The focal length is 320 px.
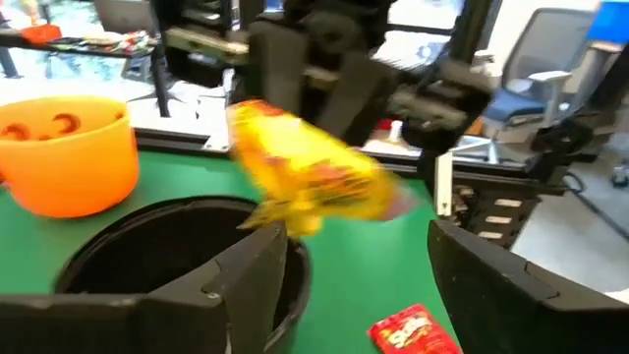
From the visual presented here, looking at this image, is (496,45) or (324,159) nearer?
(324,159)

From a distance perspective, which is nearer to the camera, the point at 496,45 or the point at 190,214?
the point at 190,214

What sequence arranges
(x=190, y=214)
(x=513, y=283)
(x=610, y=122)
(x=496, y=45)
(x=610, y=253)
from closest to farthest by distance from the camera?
(x=513, y=283)
(x=190, y=214)
(x=610, y=122)
(x=610, y=253)
(x=496, y=45)

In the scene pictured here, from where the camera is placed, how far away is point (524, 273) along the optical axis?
65mm

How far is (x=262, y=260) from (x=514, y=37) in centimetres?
323.8

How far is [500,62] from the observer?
270.7 centimetres

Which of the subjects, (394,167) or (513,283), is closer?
(513,283)

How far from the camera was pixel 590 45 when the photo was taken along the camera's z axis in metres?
2.050

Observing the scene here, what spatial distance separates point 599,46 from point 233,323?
280.7 centimetres

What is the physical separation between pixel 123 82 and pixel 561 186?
12.192 feet

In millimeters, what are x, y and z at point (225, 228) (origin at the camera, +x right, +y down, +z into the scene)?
(-91, 48, 317)

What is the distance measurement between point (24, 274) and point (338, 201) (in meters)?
0.442

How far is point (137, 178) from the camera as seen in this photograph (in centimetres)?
51.2

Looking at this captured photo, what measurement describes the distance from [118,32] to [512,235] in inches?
88.85

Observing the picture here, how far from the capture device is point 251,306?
74mm

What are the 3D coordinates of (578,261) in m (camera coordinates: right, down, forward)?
(1.414, 0.439, 1.705)

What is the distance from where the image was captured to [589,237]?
189.1 cm

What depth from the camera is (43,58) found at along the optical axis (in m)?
3.032

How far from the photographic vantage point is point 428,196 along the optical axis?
0.583 m

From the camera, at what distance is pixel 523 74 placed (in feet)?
8.089

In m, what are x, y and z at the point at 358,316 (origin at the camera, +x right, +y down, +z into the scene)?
(0.046, 0.154, 0.358)

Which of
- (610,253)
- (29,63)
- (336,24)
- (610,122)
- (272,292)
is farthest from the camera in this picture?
(29,63)

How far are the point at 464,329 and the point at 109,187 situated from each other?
0.495 metres
